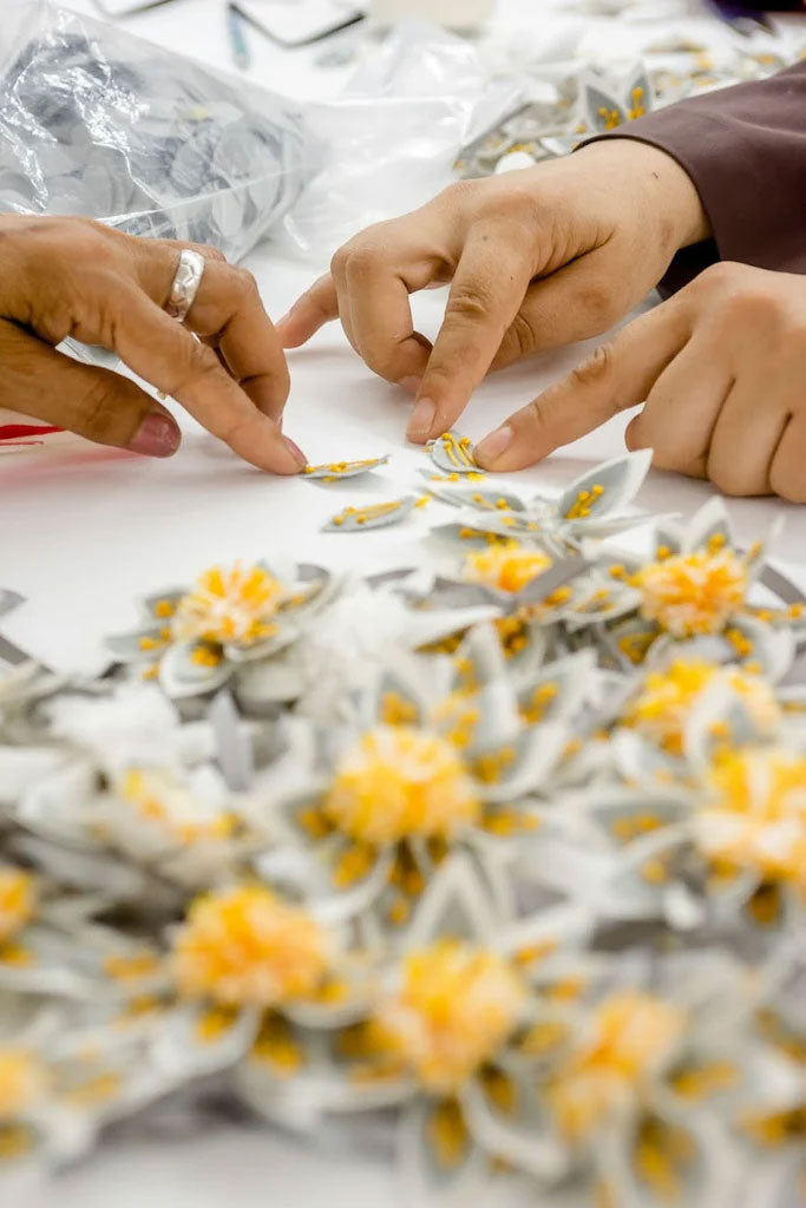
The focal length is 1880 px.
[INFO] length estimate for the small felt cutout at [371, 516] (m): 0.029
[INFO] max dimension of the ring on finger at [185, 284] (m): 0.022
[INFO] farther from camera (the small felt cutout at [371, 516] vs the felt flower ornament at [434, 1033]): small felt cutout
[INFO] measured depth of the ring on finger at [185, 284] (m): 0.584
